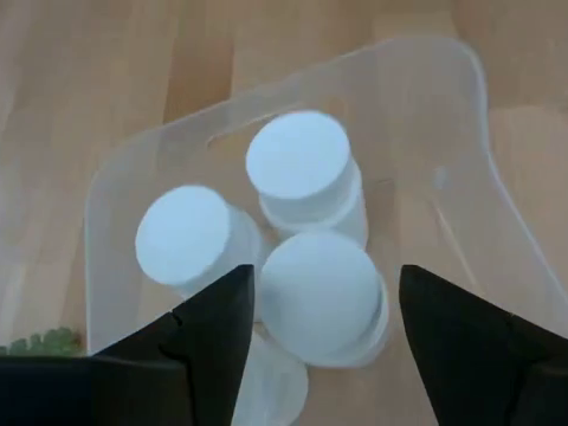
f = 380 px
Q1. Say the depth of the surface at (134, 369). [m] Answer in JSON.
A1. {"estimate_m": 0.042}

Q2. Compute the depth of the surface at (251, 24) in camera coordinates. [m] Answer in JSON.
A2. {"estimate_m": 0.270}

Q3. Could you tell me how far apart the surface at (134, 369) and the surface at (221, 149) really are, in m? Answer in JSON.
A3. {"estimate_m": 0.199}

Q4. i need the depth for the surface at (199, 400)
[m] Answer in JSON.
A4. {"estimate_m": 0.062}

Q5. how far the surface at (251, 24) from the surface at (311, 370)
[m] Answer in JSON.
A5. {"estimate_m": 0.230}

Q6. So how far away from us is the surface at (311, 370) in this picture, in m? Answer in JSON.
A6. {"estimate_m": 0.169}

